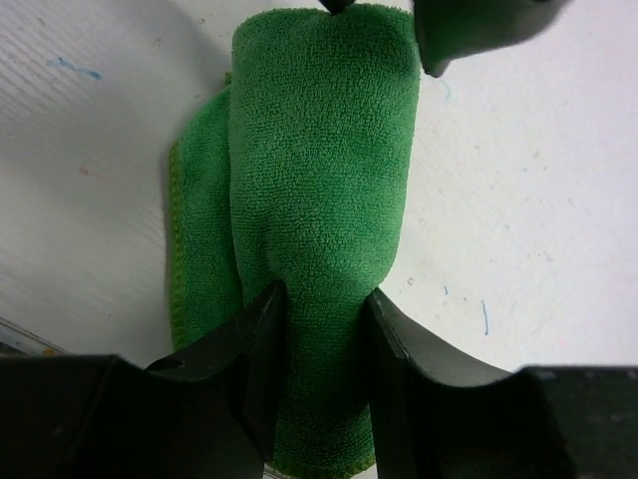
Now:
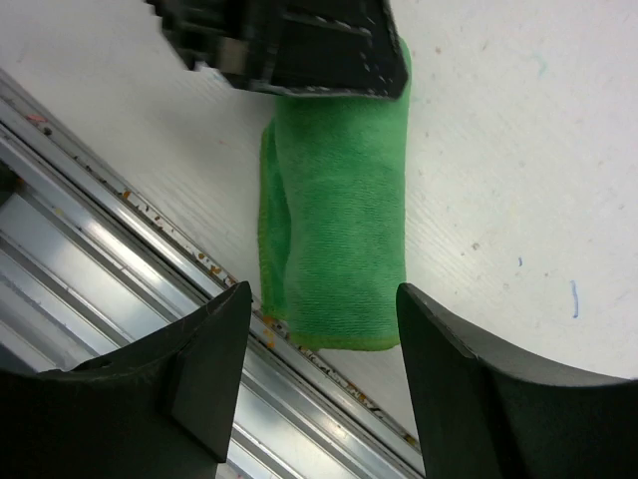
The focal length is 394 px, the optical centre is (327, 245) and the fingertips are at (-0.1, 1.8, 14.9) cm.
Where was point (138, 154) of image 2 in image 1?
out of view
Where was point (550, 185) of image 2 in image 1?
[462, 210]
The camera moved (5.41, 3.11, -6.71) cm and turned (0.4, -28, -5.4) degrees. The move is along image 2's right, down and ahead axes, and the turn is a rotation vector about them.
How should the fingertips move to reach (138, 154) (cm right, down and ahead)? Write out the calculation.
Same point in image 1: out of view, so can't triangulate
Estimated depth ≈ 22.9 cm
Right of the camera ≈ -11.1 cm
Down from the camera ≈ -5.4 cm
Offset = (right, down, depth) - fingertips = (-11.1, -5.4, 22.9) - (-0.1, 1.8, 14.9) = (-11.0, -7.2, 8.0) cm
Between the fingers? no
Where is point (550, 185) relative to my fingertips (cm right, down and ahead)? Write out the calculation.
Same point in image 1: (462, 210)
Lens distortion: small
Without the rotation = (462, 210) rotated by (-0.4, 28, 5.4) degrees = (752, 229)
Parallax in x = 752 - 550 = 202 px
Pixels from centre = 752 - 327 = 425 px
Depth = (focal length * move right - pixels from centre * move ahead) / parallax = (394 * 5.41 - 425 * (-6.71)) / 202 = (2131.54 - (-2851.75)) / 202 = 4983.29 / 202 = 24.7 cm
Right of the camera ≈ 14.2 cm
Down from the camera ≈ -3.9 cm
Offset = (right, down, depth) - fingertips = (14.2, -3.9, 24.7) - (-0.1, 1.8, 14.9) = (14.3, -5.7, 9.8) cm
Between the fingers? no
